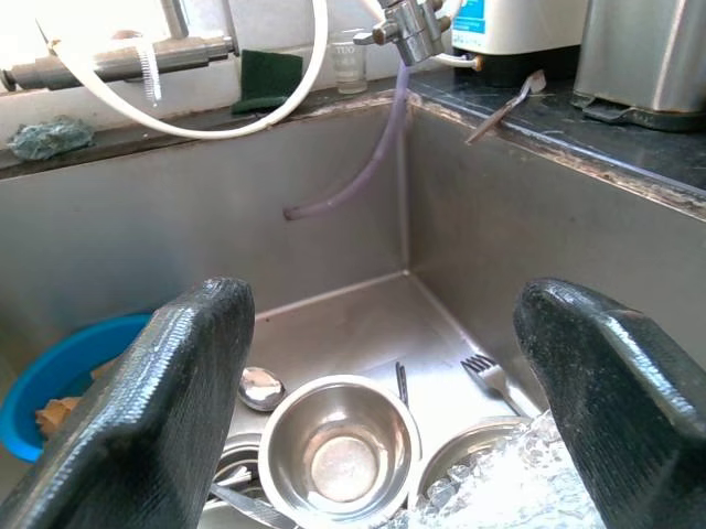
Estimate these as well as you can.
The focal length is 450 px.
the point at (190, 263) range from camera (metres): 0.476
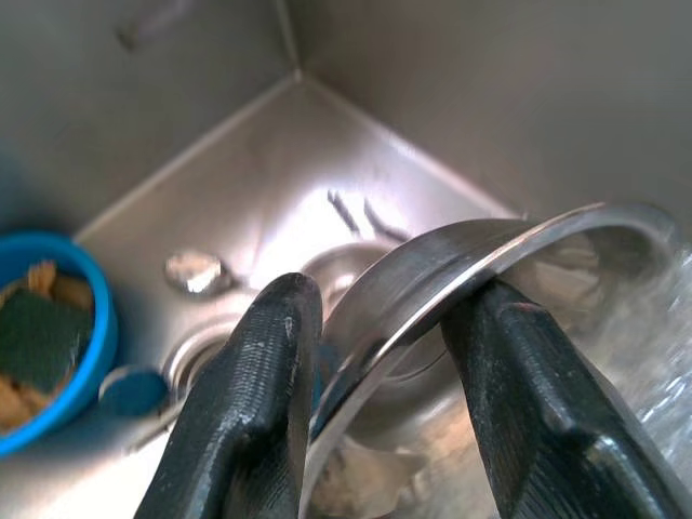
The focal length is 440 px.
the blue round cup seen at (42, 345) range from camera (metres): 0.335
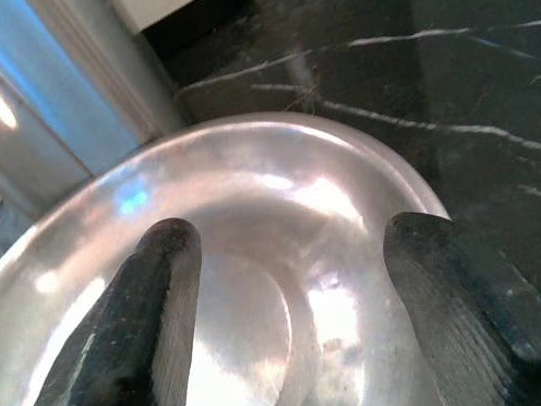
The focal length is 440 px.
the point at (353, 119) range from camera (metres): 0.212
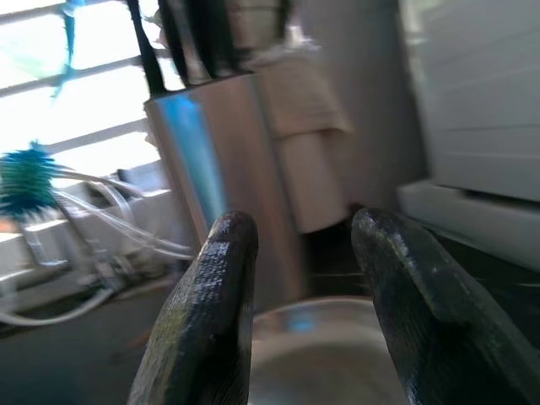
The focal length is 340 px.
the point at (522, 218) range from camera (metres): 0.360
